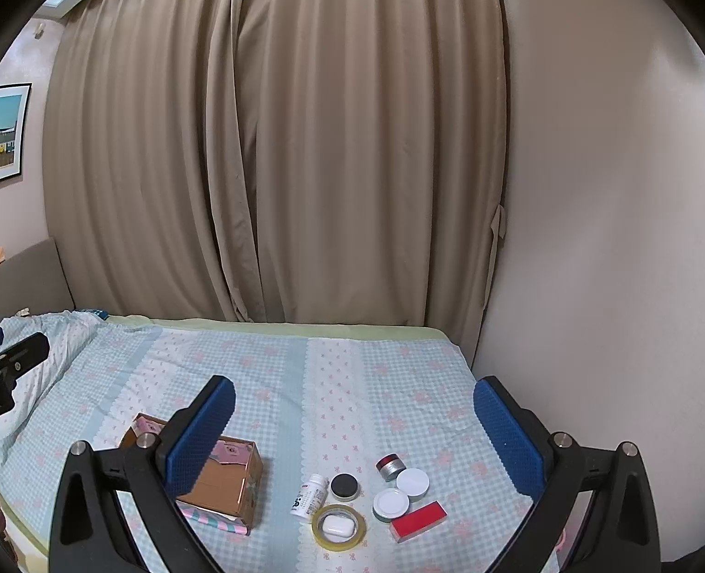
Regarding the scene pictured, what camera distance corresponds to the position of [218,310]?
1.048 metres

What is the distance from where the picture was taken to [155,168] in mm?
760

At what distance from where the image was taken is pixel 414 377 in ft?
2.528

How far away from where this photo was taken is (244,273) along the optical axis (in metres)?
1.012

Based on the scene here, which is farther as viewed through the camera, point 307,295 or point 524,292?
point 307,295

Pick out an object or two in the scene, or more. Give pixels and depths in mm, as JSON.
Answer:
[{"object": "bed", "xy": [353, 389], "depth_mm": 724}, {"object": "white bottle", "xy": [310, 495], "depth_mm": 427}, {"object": "red box", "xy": [418, 522], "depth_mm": 364}, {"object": "white earbud case", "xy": [339, 525], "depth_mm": 391}, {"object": "black-lidded jar", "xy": [343, 486], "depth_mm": 441}, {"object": "white-lidded jar", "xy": [390, 503], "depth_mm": 408}]

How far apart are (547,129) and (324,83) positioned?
642 millimetres

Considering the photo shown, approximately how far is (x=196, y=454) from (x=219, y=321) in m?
1.029

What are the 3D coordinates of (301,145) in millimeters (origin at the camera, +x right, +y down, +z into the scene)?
(-157, -436, 792)

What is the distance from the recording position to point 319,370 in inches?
30.97

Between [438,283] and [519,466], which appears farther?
[438,283]

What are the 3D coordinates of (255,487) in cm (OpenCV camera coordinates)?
(-19.1, 38.8, 42.8)

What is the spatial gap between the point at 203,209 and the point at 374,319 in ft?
2.381

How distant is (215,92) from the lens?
658 millimetres

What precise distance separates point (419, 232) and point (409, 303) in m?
0.274

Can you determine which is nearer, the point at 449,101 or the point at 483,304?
the point at 449,101

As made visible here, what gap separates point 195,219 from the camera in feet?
2.804

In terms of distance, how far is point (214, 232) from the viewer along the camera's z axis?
91.6 cm
